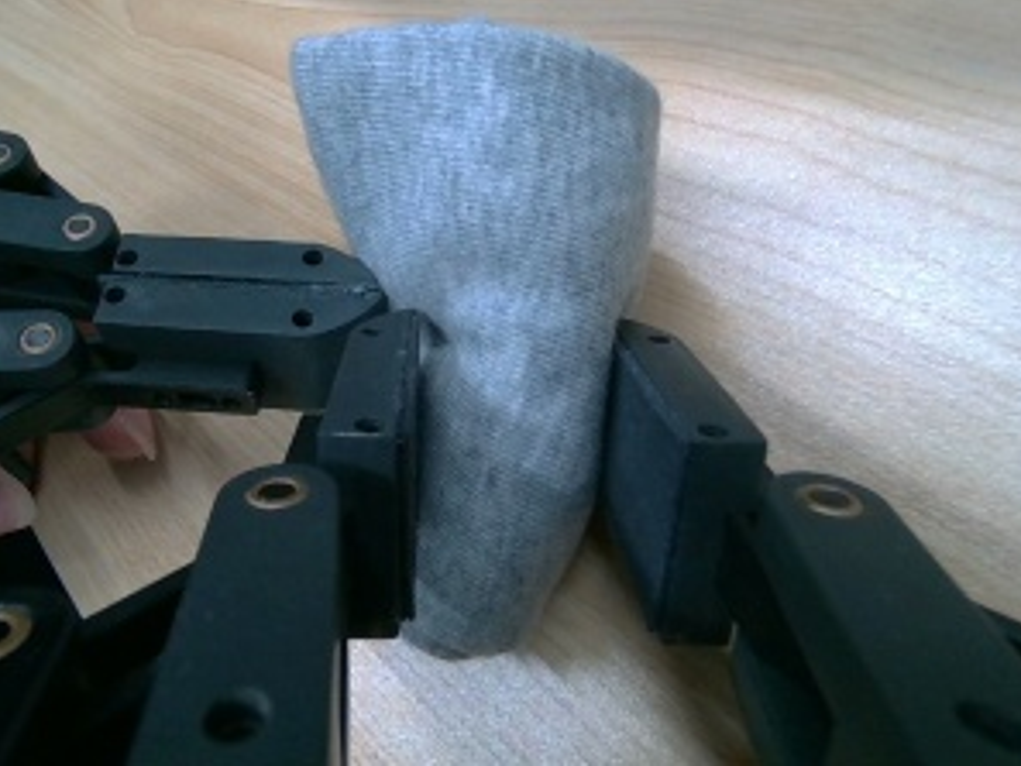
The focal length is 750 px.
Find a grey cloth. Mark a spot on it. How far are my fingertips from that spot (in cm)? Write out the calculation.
Where the fingertips would meet: at (504, 396), depth ≈ 11.2 cm
Grey cloth: at (486, 125), depth ≈ 7.8 cm
Ahead = object depth - fingertip depth = 7.8 - 11.2 = -3.4 cm
Right of the fingertips ≈ -0.5 cm
Down from the fingertips ≈ -3.0 cm
Distance = √(ahead² + right² + down²) = √((-3.4)² + (-0.5)² + (-3.0)²) = 4.6 cm
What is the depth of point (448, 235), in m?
0.082
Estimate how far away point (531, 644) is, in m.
0.108
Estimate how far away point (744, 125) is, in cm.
12.5
